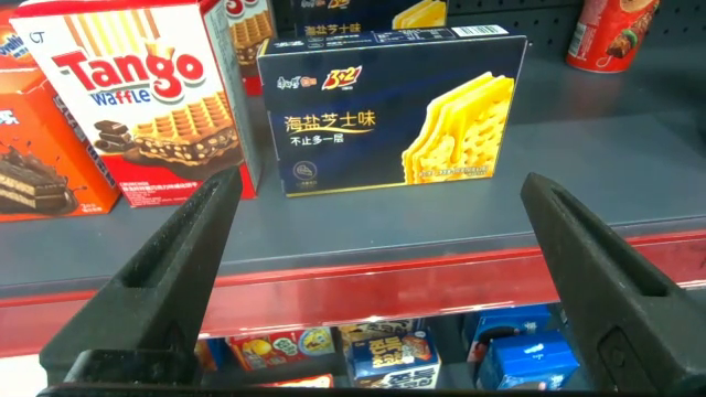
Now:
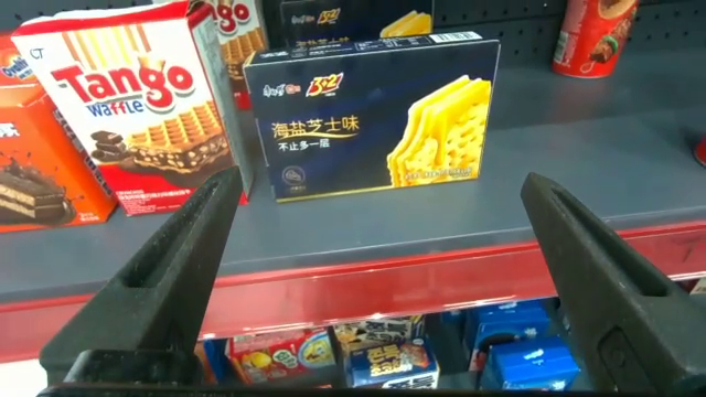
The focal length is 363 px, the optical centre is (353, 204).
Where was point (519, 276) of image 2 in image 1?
[533, 280]
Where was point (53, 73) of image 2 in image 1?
[54, 58]
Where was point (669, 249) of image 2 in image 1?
[686, 257]
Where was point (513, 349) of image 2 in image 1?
[513, 342]
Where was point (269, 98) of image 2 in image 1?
[283, 90]
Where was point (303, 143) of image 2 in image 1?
[317, 138]
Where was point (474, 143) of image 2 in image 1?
[492, 142]
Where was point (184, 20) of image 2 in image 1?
[196, 5]
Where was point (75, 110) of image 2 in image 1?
[78, 99]
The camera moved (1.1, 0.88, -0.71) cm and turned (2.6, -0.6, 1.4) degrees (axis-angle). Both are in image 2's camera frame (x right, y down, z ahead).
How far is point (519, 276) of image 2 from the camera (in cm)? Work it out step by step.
Same point in image 1: (533, 280)
Lens distortion: small
Without the rotation = (533, 280) rotated by (-2.6, 0.6, -1.4) degrees = (542, 293)
Shift in x = 542 − 519 = 23 px
Pixels from centre = 542 − 353 = 189 px
Depth = (focal length × move right − pixels from centre × move ahead) ÷ shift = (363 × 1.1 − 189 × (-0.71)) ÷ 23 = (399.3 − (-134.19)) ÷ 23 = 533.49 ÷ 23 = 23.2 cm
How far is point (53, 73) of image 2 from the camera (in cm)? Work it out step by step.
Same point in image 1: (54, 58)
Lens distortion: small
Without the rotation = (54, 58) rotated by (-2.6, 0.6, -1.4) degrees = (62, 85)
Shift in y = 85 − 73 = 12 px
Pixels from centre = 85 − 204 = -119 px
Depth = (focal length × move down − pixels from centre × move ahead) ÷ shift = (363 × 0.88 − (-119) × (-0.71)) ÷ 12 = (319.44 − 84.49) ÷ 12 = 234.95 ÷ 12 = 19.6 cm
